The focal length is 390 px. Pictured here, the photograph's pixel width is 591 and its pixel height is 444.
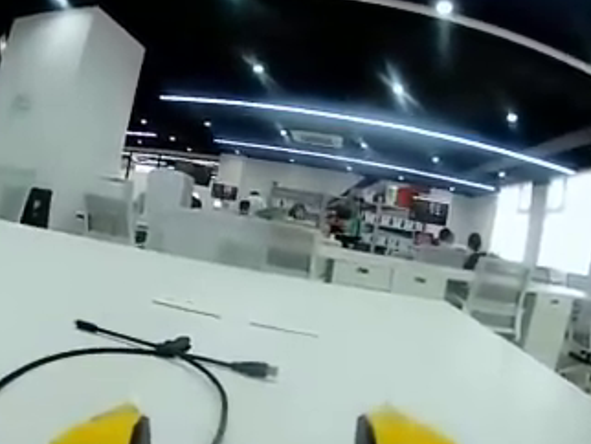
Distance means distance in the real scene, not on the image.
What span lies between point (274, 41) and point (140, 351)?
431.9 centimetres

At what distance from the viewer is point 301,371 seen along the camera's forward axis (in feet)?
1.554

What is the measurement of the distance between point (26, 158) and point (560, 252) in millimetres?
7603

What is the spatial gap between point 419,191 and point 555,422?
236.96 inches

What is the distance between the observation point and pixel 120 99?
346.2cm

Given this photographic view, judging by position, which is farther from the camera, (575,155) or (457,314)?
(575,155)

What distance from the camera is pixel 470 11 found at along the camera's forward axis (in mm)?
2758

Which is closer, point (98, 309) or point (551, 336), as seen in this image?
point (98, 309)

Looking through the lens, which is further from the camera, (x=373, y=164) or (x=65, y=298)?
(x=373, y=164)

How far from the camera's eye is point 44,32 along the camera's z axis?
8.698 feet

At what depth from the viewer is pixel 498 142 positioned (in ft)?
18.035

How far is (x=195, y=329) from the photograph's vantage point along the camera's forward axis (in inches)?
22.30

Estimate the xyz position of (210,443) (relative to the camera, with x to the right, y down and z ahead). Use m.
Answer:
(-0.065, 0.181, 0.273)

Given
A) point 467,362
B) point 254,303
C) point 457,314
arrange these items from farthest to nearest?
1. point 457,314
2. point 254,303
3. point 467,362

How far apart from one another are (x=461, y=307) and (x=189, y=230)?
6.771 ft

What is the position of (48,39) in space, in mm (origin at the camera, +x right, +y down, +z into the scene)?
(-2142, -1676, 2652)

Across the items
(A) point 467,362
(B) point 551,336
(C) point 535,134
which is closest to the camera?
(A) point 467,362

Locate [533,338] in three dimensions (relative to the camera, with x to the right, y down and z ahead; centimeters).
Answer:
(189.8, 88.3, 253.0)

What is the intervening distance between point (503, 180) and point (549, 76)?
294.1 centimetres

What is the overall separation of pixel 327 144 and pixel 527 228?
396.7 centimetres

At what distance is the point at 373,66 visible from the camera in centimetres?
432.4

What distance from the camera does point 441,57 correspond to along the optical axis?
3792 mm

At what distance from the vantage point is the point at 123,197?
270.5cm
